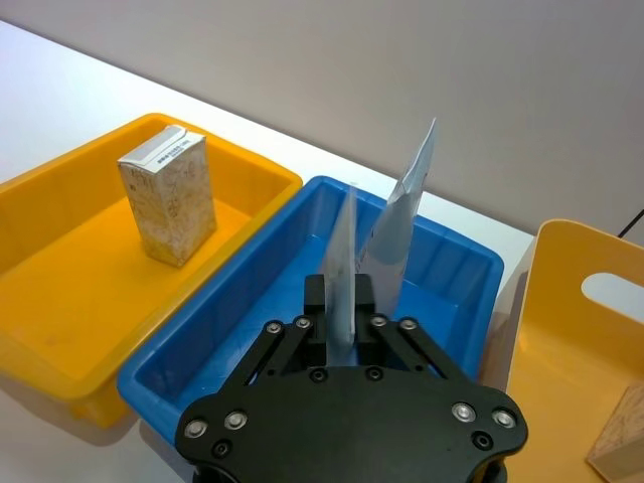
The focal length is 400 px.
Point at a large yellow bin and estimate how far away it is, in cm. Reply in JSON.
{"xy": [84, 294], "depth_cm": 30.8}
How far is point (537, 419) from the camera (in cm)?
29.8
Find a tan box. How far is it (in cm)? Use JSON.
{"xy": [164, 173], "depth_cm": 27.5}
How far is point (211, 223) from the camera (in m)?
0.363
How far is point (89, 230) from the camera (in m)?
0.349
